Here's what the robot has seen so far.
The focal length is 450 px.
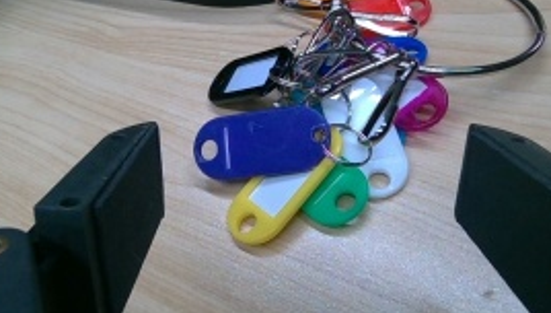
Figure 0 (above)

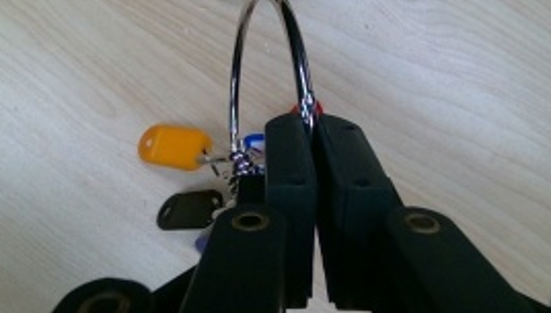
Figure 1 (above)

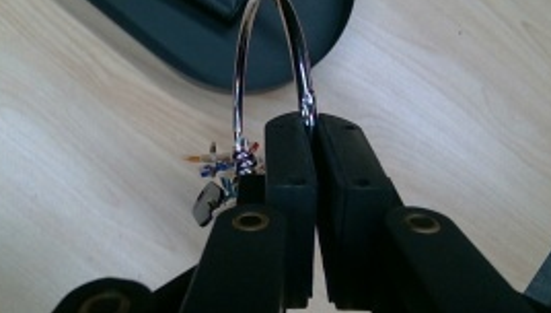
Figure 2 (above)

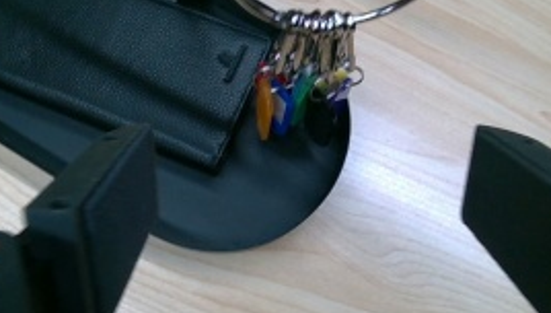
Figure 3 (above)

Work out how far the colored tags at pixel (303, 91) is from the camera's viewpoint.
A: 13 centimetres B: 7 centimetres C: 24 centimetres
C
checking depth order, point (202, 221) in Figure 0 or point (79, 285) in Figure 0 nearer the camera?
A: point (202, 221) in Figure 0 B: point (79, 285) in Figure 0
B
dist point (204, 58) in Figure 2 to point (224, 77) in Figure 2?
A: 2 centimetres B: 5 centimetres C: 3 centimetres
A
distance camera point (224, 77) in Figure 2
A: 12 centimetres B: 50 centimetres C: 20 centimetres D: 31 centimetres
D
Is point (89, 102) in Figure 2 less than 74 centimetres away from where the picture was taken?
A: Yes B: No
A
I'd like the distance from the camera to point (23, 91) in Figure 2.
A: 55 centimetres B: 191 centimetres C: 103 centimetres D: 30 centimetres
D
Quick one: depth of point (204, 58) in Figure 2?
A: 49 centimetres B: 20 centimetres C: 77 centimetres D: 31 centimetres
D
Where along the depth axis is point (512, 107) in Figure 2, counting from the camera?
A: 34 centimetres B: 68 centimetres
A
